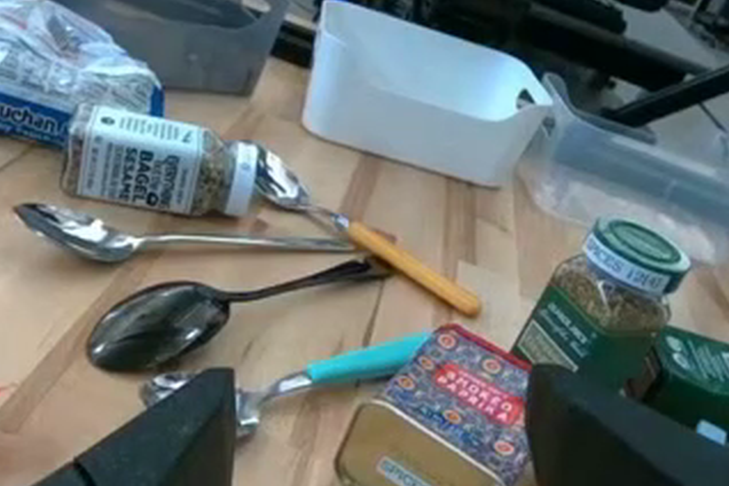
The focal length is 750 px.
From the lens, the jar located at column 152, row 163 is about 415mm away.
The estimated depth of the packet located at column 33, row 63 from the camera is 439mm.
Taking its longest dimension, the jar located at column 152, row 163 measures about 105mm.
